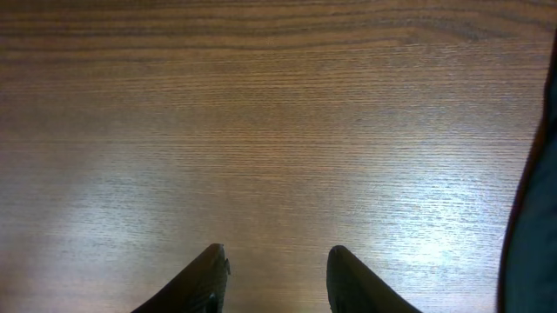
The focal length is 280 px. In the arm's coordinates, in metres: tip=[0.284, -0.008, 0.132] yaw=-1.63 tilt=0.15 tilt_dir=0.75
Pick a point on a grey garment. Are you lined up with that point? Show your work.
Grey garment: pixel (531, 269)
Spot straight below the gripper: (296, 142)
Offset right in the picture ~ 0.199 m
Offset up in the picture ~ -0.103 m
Picture right, in the arm's axes = (cos(yaw), sin(yaw)) = (cos(-1.63), sin(-1.63)) = (-0.059, -0.998)
Picture up, in the arm's axes = (-sin(yaw), cos(yaw)) = (0.998, -0.059)
Move = offset right * picture right + offset up * picture up = 0.199 * (-0.059, -0.998) + (-0.103) * (0.998, -0.059) = (-0.115, -0.193) m
Target = tip + move = (0.284, -0.008) + (-0.115, -0.193) = (0.169, -0.201) m
Distance to move = sqrt((-0.115)**2 + (-0.193)**2) = 0.225 m
Lined up (within 0.02 m)? 0.225 >= 0.02, so no
